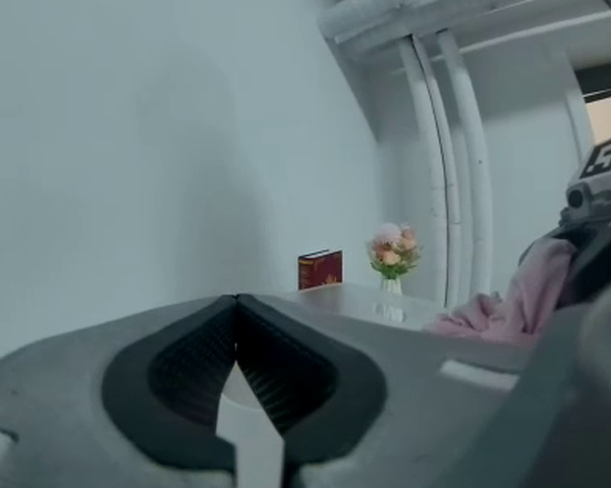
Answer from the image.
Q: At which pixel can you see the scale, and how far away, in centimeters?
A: I can't answer that: there isn't a scale in the photo.
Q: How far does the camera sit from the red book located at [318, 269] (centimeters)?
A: 68.2cm.
